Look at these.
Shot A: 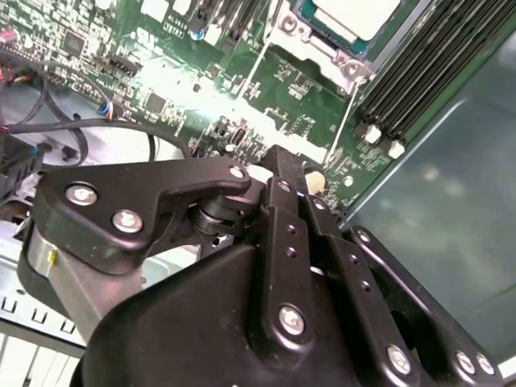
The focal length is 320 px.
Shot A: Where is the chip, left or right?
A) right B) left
B
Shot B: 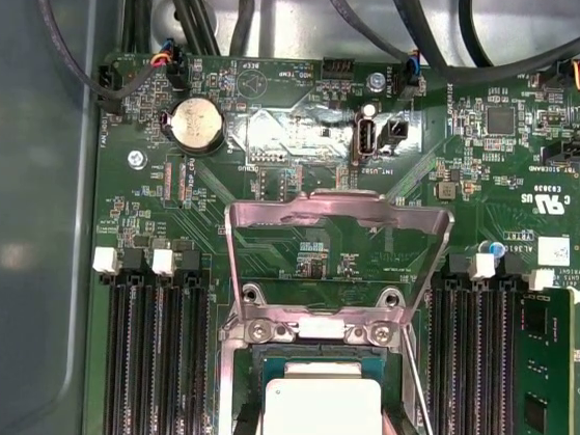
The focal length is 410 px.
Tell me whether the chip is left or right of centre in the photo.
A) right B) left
A
